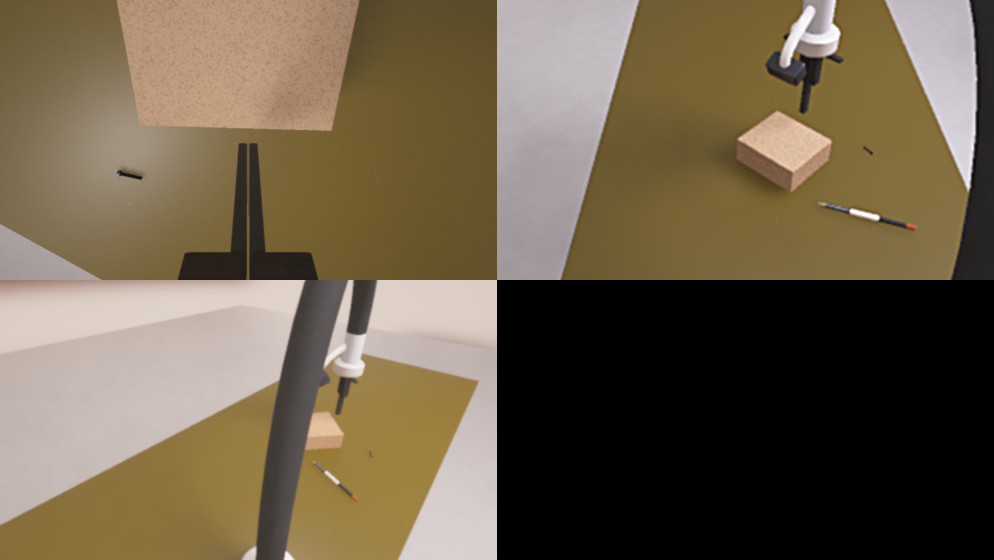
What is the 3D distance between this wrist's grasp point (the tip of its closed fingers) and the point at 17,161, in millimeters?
199

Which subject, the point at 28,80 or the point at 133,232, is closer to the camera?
the point at 28,80

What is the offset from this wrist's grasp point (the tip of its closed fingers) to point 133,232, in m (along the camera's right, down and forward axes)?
(-0.109, 0.082, 0.113)

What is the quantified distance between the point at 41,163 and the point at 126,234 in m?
0.095

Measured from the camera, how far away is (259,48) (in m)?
0.112

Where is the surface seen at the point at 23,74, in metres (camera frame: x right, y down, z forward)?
(-0.150, -0.043, 0.158)

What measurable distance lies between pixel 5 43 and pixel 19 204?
14.0cm

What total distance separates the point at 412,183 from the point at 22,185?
0.330 metres

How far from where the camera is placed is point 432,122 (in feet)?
0.577

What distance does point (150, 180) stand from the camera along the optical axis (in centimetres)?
19.8

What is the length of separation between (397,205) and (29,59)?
0.304m

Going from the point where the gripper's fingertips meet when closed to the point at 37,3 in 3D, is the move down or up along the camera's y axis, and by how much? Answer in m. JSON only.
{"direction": "up", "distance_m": 0.087}

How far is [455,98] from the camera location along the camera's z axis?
168 millimetres

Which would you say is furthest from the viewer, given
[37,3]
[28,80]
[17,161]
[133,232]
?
[133,232]

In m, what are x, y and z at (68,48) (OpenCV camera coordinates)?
(-0.115, -0.059, 0.150)

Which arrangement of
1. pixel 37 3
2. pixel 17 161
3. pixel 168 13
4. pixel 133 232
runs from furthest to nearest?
pixel 133 232
pixel 17 161
pixel 37 3
pixel 168 13

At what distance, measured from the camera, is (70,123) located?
17.4 centimetres

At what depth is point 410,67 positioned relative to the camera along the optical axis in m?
0.158

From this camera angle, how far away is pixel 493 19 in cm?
14.5

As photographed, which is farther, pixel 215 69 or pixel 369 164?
pixel 369 164

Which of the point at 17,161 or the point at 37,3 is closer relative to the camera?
the point at 37,3

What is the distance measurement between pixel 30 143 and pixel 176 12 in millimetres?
166

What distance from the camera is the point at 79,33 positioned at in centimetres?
14.6

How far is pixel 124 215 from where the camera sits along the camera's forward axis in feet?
0.704

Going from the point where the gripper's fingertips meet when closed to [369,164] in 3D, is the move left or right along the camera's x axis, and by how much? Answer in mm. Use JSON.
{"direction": "right", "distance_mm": 99}

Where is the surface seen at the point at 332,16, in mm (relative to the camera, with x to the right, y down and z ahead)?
(38, -56, 106)

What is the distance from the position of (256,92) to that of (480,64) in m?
0.157
